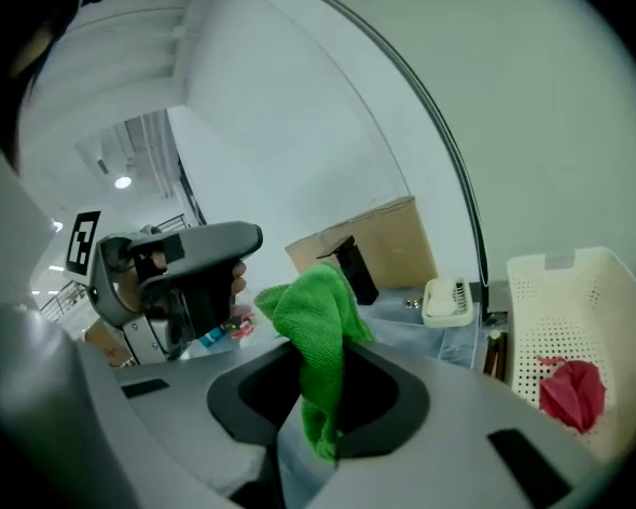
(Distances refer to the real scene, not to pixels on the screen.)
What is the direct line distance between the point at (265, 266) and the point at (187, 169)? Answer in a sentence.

The distance separating the point at (265, 266) and the point at (187, 169) is roughly 221.6 centimetres.

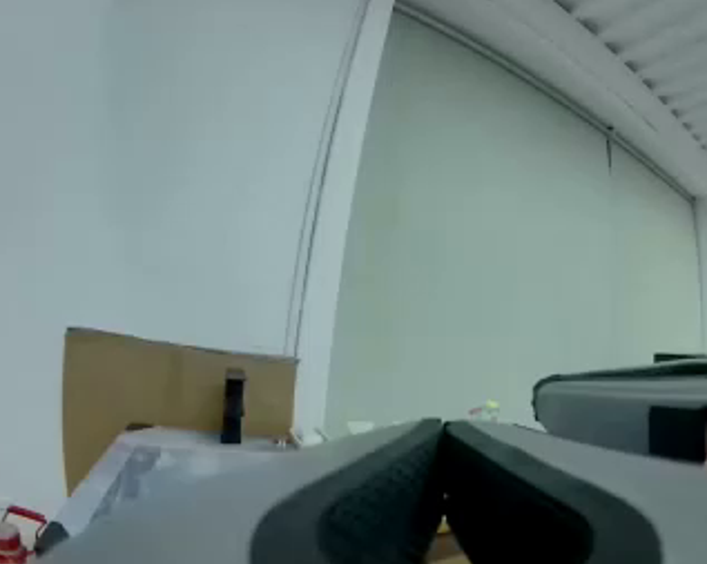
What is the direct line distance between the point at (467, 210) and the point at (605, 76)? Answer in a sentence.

The distance separating the point at (467, 210) and the point at (605, 76) is roughly 155.5 centimetres.

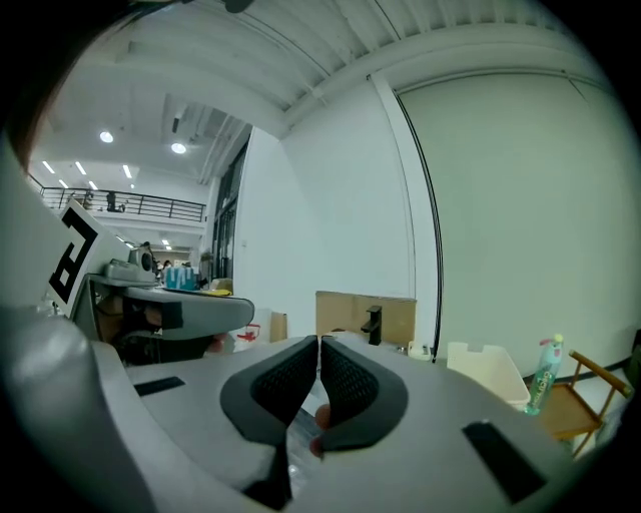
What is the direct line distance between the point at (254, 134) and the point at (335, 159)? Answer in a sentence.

The distance separating the point at (254, 134) and the point at (335, 159) is roughly 255.9 centimetres.

